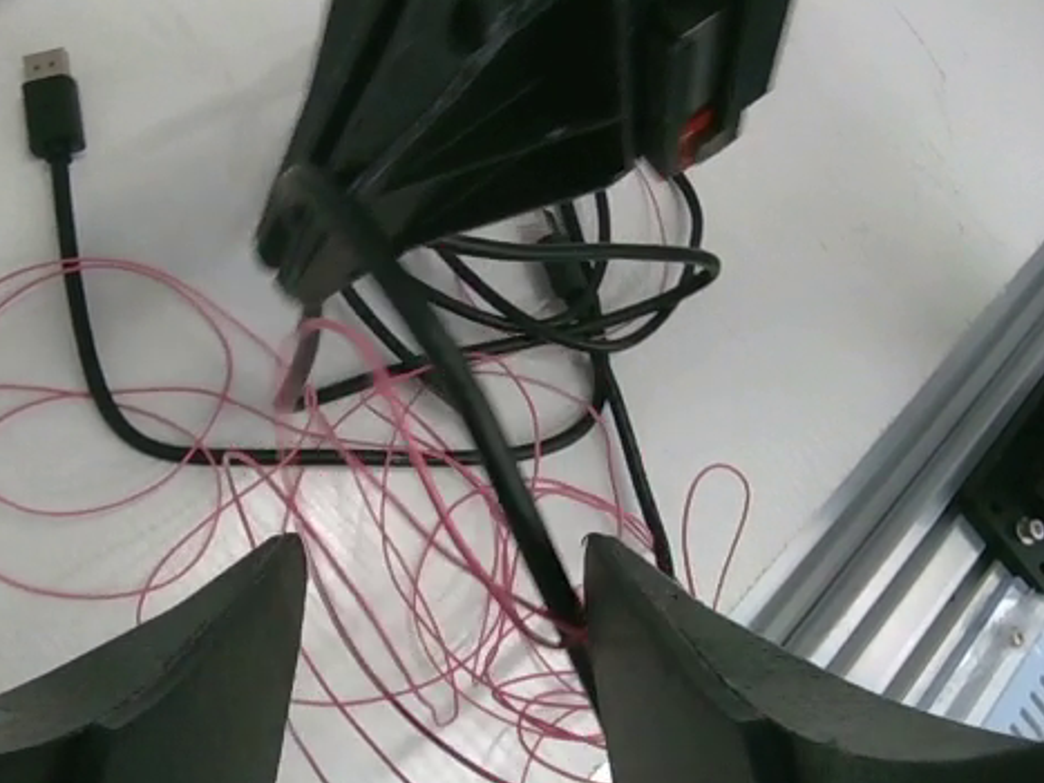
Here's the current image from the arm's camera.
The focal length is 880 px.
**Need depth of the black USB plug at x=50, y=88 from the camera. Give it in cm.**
Roughly 32.5 centimeters from the viewpoint.

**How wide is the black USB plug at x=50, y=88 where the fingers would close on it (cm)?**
Probably around 1.9 centimeters.

